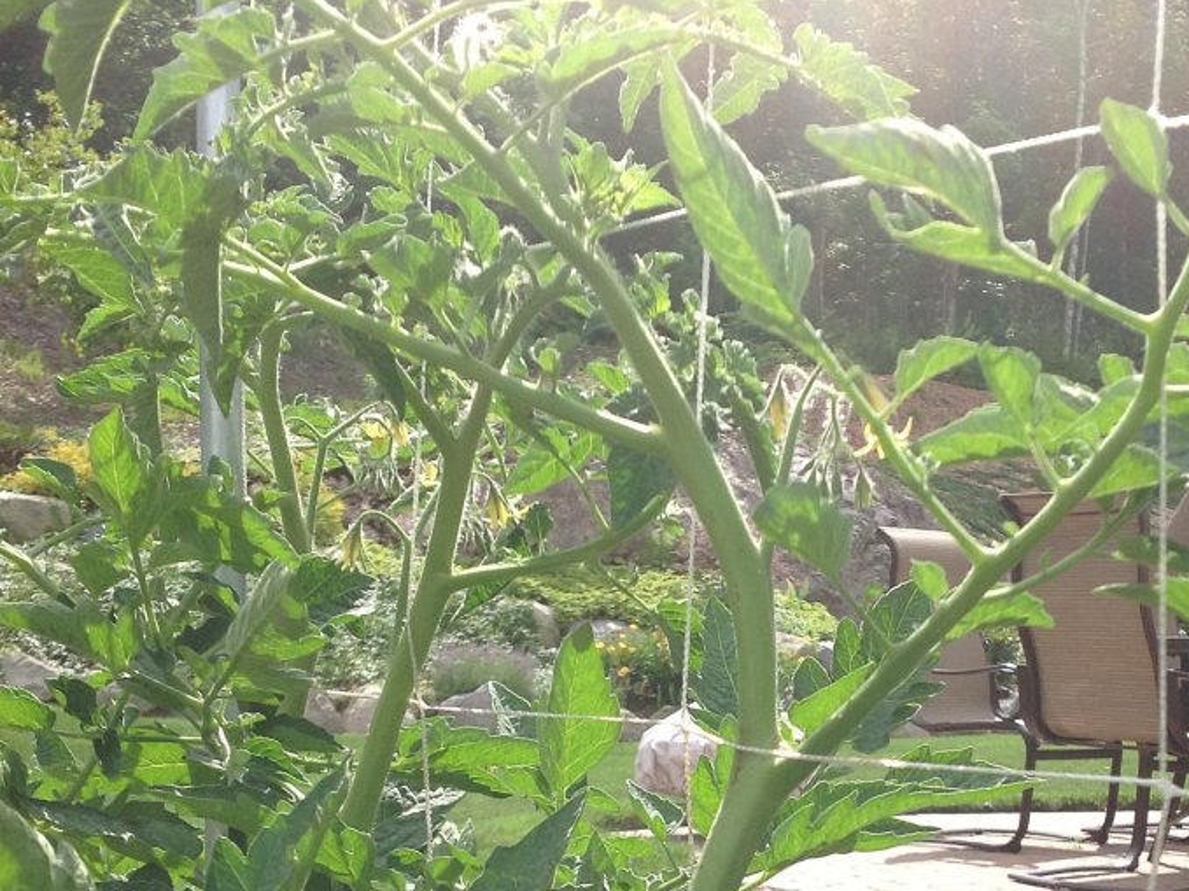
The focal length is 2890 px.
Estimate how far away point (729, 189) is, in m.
1.311
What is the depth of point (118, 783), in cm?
170.2
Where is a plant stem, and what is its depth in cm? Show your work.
Pixel: (417, 618)
Edge pixels: (354, 828), (485, 387)
Apparent size = sqrt((485 - 354)^2 + (828 - 387)^2) = 460 px
Real size: about 25.8 cm
Distance from the camera = focal length * real size / apparent size = 2890 * 25.8 / 460 = 162.1 cm
